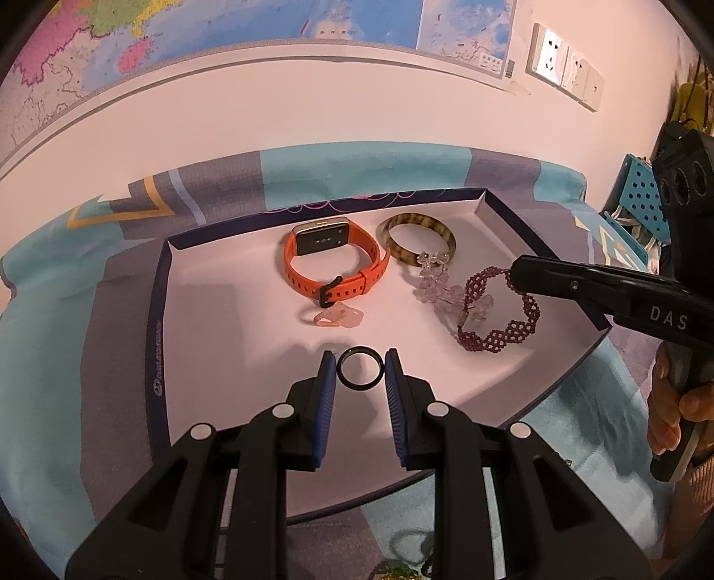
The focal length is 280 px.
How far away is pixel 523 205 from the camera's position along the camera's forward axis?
1.003 ft

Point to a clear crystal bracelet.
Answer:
(435,286)

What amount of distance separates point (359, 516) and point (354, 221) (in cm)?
20.2

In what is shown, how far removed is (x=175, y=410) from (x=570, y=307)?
0.969 ft

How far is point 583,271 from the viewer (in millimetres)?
107

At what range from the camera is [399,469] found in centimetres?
11.3

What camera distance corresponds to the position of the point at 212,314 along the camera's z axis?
16.0 cm

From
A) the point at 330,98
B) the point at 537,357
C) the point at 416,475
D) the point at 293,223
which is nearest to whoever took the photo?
the point at 416,475

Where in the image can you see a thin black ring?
(359, 385)

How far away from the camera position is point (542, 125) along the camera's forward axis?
30.9 centimetres

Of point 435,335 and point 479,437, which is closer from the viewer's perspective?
point 479,437

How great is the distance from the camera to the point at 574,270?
111 mm

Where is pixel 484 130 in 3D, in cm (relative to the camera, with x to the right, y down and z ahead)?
(17.0, -21.3, 29.6)

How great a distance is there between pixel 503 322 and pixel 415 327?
0.069 metres

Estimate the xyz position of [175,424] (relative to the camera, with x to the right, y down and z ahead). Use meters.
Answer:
(-0.098, 0.073, 0.110)

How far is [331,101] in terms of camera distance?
8.85 inches

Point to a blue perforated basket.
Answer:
(634, 210)

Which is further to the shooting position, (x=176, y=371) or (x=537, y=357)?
(x=537, y=357)

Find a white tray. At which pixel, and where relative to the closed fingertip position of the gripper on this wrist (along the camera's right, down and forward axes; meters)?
(154, 339), offset (-0.111, -0.007, -0.012)

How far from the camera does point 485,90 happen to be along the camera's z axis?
25.2 centimetres

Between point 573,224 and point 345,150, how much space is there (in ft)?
1.097

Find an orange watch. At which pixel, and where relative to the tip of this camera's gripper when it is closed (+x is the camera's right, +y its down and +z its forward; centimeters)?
[335,263], offset (-1.6, -5.3, 6.7)

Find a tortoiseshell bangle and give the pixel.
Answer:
(415,239)
